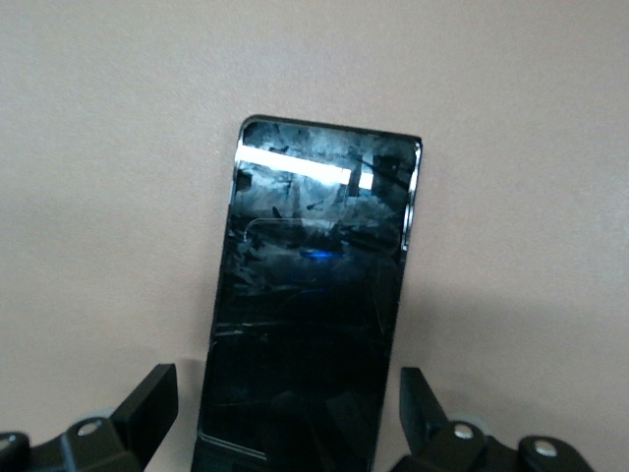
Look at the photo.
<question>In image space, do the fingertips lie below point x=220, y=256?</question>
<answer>yes</answer>
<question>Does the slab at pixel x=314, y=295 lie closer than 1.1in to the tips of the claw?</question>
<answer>no</answer>
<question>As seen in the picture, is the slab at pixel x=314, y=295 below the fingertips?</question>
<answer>no</answer>
